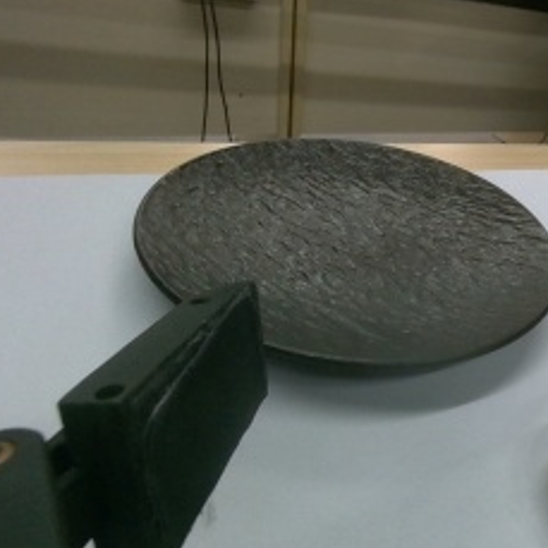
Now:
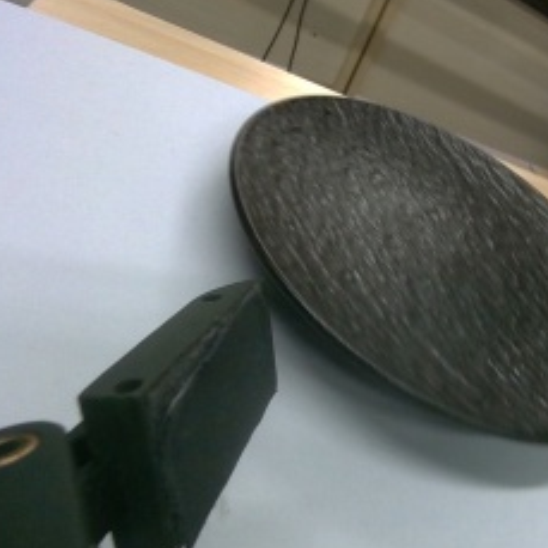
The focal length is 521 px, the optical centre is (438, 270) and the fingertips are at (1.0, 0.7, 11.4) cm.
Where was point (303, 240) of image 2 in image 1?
[215, 275]
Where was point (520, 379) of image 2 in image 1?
[433, 318]
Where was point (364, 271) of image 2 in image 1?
[279, 281]
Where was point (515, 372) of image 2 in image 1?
[429, 314]
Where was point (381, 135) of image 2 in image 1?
[276, 165]
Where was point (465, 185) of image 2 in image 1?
[366, 179]
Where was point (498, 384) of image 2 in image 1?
[411, 328]
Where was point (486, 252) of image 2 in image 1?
[395, 229]
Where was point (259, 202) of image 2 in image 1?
[166, 258]
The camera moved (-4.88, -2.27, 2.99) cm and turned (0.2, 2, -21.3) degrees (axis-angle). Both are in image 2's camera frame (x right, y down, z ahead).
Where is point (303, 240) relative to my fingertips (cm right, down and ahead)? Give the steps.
Same point in image 1: (215, 275)
Lens distortion: small
With the camera's turn undone = (215, 275) rotated by (-0.2, -2, 21.3) degrees = (207, 191)
Shift in x = 207 - 303 = -96 px
Pixels from centre = 207 - 438 = -231 px
Depth = (focal length · move right - pixels from centre · move ahead) / shift = (521 · (-4.88) - (-231) · 2.99) / (-96) = (-2542.48 - (-690.69)) / (-96) = -1851.79 / (-96) = 19.3 cm
Right of the camera = (x - centre x) · depth / focal length = (303 - 438) · 19.3 / 521 = -5.0 cm
Down from the camera = (y - centre y) · depth / focal length = (240 - 270) · 19.3 / 521 = -1.1 cm
Offset = (right, down, depth) - fingertips = (-5.0, -1.1, 19.3) - (1.0, 0.7, 11.4) = (-6.0, -1.8, 7.9) cm
Would the fingertips close on that exact spot? no
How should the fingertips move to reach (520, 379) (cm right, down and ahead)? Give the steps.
Same point in image 1: (433, 318)
Lens distortion: small
With the camera's turn undone = (433, 318) rotated by (-0.2, -2, 21.3) degrees = (398, 311)
Shift in x = 398 - 520 = -122 px
Pixels from centre = 398 - 438 = -40 px
Depth = (focal length · move right - pixels from centre · move ahead) / shift = (521 · (-4.88) - (-40) · 2.99) / (-122) = (-2542.48 - (-119.6)) / (-122) = -2422.88 / (-122) = 19.9 cm
Right of the camera = (x - centre x) · depth / focal length = (520 - 438) · 19.9 / 521 = 3.1 cm
Down from the camera = (y - centre y) · depth / focal length = (379 - 270) · 19.9 / 521 = 4.2 cm
Offset = (right, down, depth) - fingertips = (3.1, 4.2, 19.9) - (1.0, 0.7, 11.4) = (2.1, 3.5, 8.5) cm
Would the fingertips close on that exact spot? no
